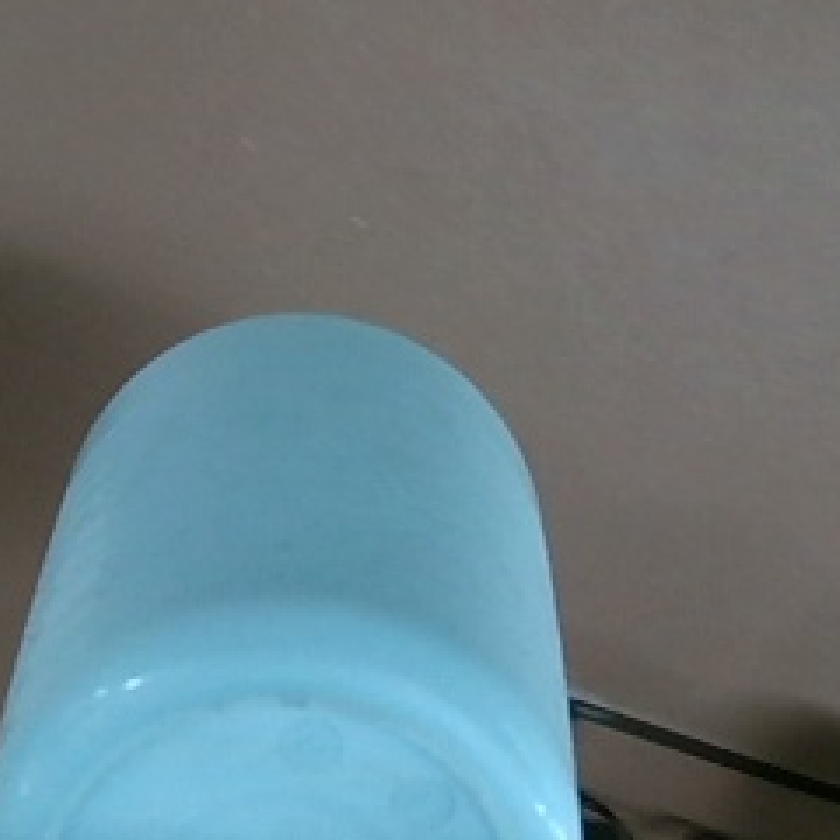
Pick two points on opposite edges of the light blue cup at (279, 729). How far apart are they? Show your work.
True size ≈ 5.7 cm
Endpoints: (18, 669), (574, 797)
Size in the image = √((574 − 18)² + (797 − 669)²) = 571 px
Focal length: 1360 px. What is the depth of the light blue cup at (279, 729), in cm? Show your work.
Depth = focal length × true size ÷ size in the image = 1360 × 5.7 ÷ 571 = 13.6 cm
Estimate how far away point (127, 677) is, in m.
0.124
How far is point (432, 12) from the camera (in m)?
0.390
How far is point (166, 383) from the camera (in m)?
0.188
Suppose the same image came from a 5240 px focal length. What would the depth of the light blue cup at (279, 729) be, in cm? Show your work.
Depth = focal length × true size ÷ size in the image = 5240 × 5.7 ÷ 571 = 52.3 cm
